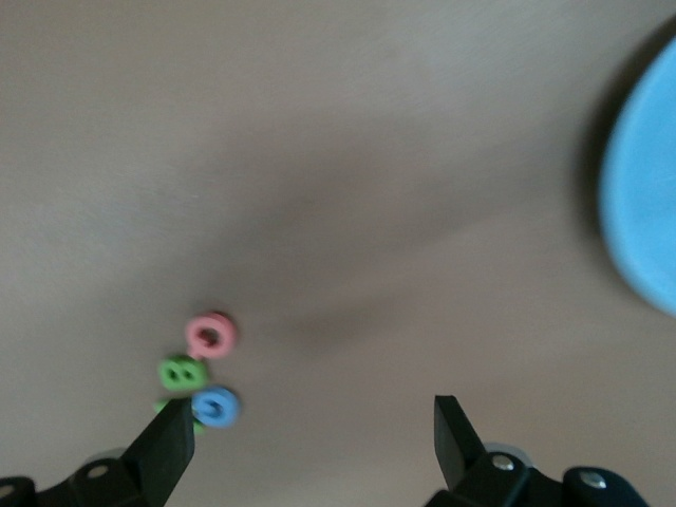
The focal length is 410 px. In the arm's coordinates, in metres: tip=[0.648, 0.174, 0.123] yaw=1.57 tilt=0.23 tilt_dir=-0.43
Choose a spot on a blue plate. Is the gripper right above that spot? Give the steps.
Blue plate: pixel (637, 198)
Spot straight below the gripper: (339, 285)
Error right in the image ≈ 0.177 m
Error up in the image ≈ 0.063 m
Image right, in the arm's axes = (cos(yaw), sin(yaw)) = (cos(1.57), sin(1.57)) = (0.001, 1.000)
Image up, in the arm's axes = (-sin(yaw), cos(yaw)) = (-1.000, 0.001)
Move = error right * image right + error up * image up = 0.177 * (0.001, 1.000) + 0.063 * (-1.000, 0.001) = (-0.063, 0.177) m
Target = tip + move = (0.648, 0.174) + (-0.063, 0.177) = (0.585, 0.351) m
Distance to move = sqrt((-0.063)^2 + 0.177^2) = 0.188 m
Lined up (within 0.02 m)? 0.188 >= 0.02, so no
